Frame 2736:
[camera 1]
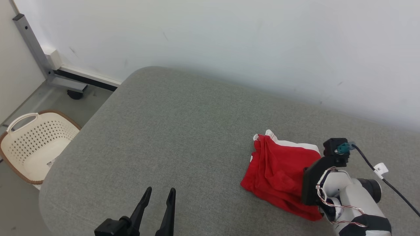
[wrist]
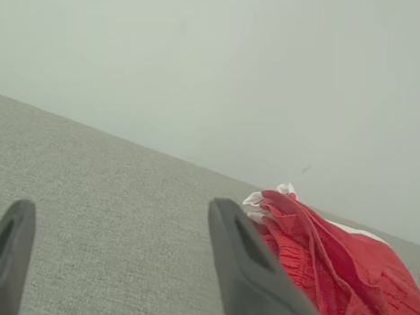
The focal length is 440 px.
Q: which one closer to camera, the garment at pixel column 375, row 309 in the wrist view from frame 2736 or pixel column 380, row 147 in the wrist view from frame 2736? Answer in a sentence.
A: The closer one is the garment at pixel column 375, row 309 in the wrist view from frame 2736.
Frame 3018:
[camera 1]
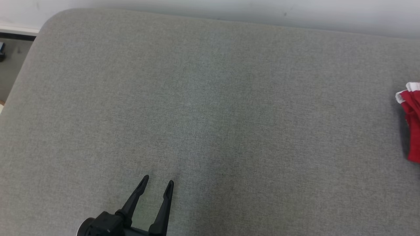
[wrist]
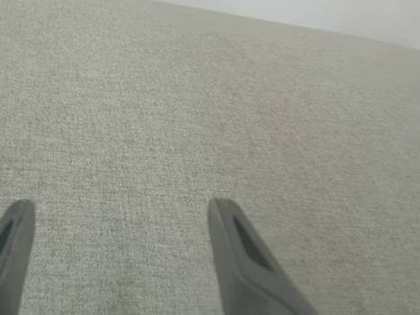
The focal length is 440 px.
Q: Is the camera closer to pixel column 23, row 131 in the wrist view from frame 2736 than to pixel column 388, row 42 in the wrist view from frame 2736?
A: Yes
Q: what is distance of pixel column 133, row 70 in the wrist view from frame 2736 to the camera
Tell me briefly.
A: 26.0 inches or so.
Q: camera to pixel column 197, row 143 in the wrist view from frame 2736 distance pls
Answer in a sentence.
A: The depth is 28.0 inches.
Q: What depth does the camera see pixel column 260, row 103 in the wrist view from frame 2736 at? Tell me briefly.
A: 27.4 inches.
